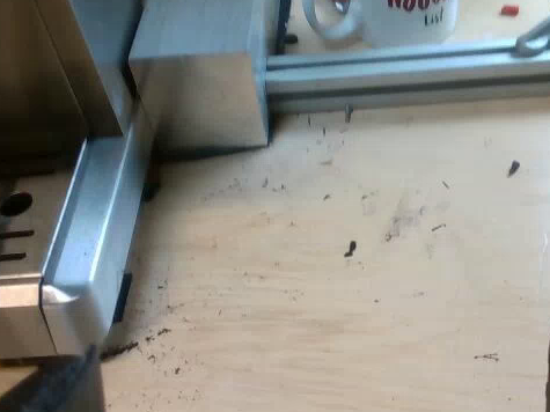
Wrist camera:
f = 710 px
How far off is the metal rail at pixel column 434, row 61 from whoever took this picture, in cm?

48.3 cm

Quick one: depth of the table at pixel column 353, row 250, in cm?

42.2 cm

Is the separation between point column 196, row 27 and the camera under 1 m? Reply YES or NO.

YES

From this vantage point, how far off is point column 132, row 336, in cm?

40.6 cm

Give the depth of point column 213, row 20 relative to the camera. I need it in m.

0.464 m

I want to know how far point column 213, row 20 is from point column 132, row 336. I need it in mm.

206 mm

